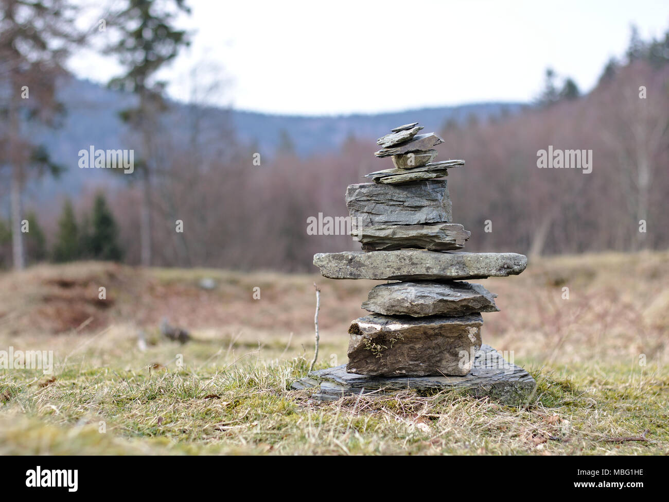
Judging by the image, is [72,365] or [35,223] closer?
[72,365]

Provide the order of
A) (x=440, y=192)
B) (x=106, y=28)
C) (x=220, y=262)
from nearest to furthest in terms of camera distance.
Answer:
1. (x=440, y=192)
2. (x=106, y=28)
3. (x=220, y=262)

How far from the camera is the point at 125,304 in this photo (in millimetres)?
15570

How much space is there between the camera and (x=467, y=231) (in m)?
4.35

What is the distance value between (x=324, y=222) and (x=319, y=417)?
91.9ft

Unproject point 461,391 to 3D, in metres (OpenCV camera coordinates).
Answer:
(1.05, 1.16, 4.01)

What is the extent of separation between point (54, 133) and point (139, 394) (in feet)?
65.5

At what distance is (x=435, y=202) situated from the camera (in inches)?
171

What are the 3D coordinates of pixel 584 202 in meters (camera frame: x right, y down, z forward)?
(16.12, -3.11, 31.22)

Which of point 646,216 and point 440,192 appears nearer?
point 440,192

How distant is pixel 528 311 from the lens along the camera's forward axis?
15.1 m

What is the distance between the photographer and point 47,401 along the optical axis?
381 cm

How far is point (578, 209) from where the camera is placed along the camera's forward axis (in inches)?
1249

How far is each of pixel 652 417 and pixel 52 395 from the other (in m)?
5.03

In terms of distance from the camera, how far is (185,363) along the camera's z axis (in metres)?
6.45

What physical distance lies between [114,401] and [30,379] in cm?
141

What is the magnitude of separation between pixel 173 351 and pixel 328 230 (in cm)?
339

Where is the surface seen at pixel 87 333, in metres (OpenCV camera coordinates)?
(-6.24, 2.10, 12.27)

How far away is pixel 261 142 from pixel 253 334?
163 ft

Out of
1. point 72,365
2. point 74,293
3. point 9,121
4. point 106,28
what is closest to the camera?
point 72,365

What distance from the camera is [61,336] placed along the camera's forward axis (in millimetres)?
10680

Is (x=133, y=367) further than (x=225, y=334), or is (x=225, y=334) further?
(x=225, y=334)

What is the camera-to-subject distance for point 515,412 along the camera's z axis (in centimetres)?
393
